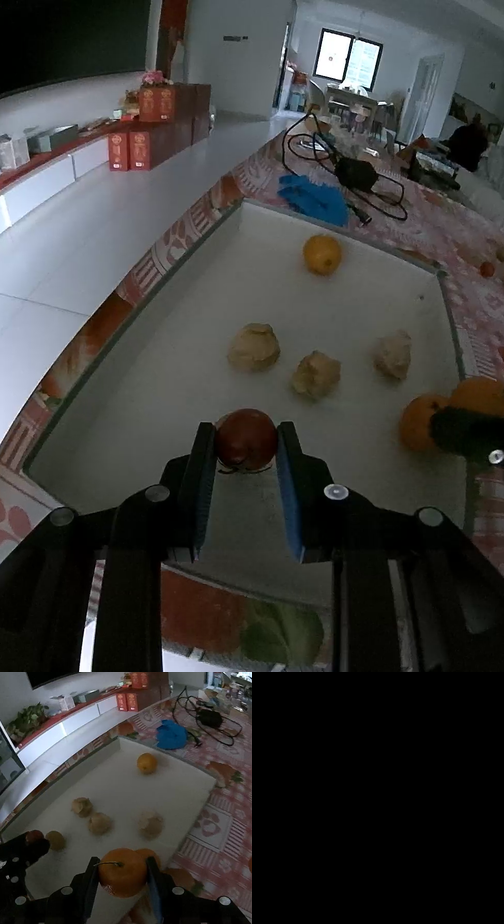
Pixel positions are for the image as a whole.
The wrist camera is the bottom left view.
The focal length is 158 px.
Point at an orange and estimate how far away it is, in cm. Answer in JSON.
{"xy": [122, 875], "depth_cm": 9.5}
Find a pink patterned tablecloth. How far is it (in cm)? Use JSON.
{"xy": [248, 804], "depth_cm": 20.1}
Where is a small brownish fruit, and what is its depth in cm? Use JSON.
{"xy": [55, 840], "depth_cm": 18.5}
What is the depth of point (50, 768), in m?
1.221
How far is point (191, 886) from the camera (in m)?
0.157
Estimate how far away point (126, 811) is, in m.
0.219
